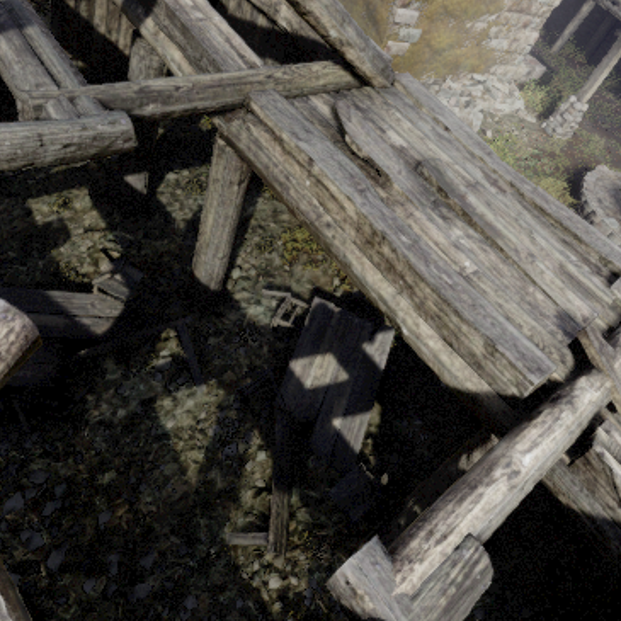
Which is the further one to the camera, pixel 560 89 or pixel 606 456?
pixel 560 89

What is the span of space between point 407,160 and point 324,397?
13.2 ft

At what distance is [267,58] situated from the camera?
9.38m

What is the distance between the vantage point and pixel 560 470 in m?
4.64

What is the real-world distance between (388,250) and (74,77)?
349 centimetres

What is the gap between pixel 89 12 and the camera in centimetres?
903

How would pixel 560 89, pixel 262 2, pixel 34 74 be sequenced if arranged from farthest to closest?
1. pixel 560 89
2. pixel 262 2
3. pixel 34 74

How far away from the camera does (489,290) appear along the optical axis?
207 inches

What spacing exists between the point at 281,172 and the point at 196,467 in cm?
449

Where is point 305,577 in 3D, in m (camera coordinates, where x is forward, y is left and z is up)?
(7.53, 0.02, -3.42)

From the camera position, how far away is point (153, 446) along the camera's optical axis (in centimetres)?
827

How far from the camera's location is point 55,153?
4.86 meters

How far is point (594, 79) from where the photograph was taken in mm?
14804

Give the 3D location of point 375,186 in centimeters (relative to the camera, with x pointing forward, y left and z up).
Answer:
(579, -72, 137)

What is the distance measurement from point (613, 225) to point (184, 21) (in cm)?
1081

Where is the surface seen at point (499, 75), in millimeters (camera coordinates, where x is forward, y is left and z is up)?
(16607, -6196, 7703)

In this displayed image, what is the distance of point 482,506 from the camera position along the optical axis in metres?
3.68

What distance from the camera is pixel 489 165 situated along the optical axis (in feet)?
22.0

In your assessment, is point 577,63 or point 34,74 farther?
point 577,63

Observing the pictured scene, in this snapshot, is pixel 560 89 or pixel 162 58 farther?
pixel 560 89

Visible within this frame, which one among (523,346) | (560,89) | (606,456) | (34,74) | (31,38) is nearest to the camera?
(606,456)

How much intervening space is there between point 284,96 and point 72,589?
6537 mm

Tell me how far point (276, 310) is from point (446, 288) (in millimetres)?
5078
